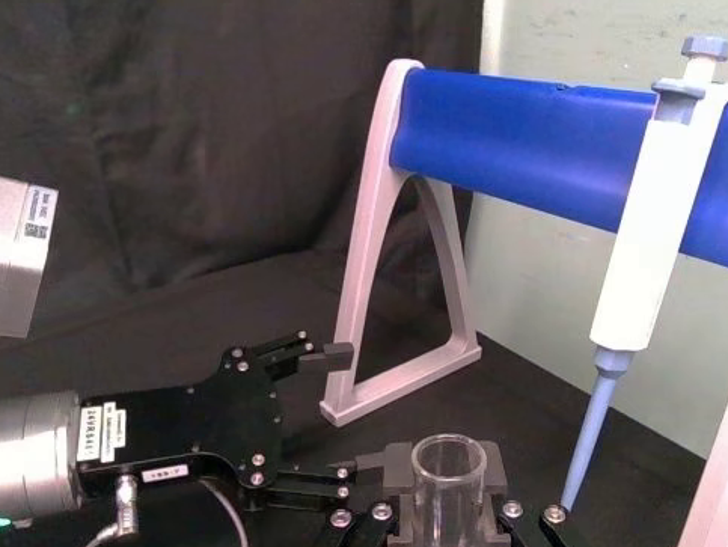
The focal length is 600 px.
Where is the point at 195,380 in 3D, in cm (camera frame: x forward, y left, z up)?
(57.2, 15.9, -10.2)

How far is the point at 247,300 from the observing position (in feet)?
2.30

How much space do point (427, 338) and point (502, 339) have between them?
19.38 inches

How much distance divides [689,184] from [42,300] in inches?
26.24

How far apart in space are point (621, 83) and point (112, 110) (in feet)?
1.93

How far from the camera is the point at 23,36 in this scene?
1.874ft

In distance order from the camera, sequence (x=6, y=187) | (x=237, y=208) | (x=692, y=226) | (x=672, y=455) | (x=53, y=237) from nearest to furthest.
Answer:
1. (x=6, y=187)
2. (x=692, y=226)
3. (x=672, y=455)
4. (x=53, y=237)
5. (x=237, y=208)

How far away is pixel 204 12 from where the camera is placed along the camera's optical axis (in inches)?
25.21

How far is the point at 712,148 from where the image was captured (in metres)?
0.25

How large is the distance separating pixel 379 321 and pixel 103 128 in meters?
0.36

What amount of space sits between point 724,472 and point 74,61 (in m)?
0.64

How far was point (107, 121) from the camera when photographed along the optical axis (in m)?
0.64

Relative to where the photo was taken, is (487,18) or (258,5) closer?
(258,5)

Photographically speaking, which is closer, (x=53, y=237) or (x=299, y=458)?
(x=299, y=458)

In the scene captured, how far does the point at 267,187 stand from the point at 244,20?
201 millimetres

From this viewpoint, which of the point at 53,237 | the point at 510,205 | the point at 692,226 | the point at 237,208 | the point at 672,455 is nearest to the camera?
the point at 692,226

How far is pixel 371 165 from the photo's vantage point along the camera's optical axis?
1.402 ft

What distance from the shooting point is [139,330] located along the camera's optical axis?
65.4 cm

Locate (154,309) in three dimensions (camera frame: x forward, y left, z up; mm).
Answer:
(691, 238, -41)

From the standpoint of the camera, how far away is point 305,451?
47.5cm

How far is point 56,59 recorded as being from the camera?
592 mm

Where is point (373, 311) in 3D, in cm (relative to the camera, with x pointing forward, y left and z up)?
(66.8, -1.1, -4.2)

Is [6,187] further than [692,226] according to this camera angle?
No
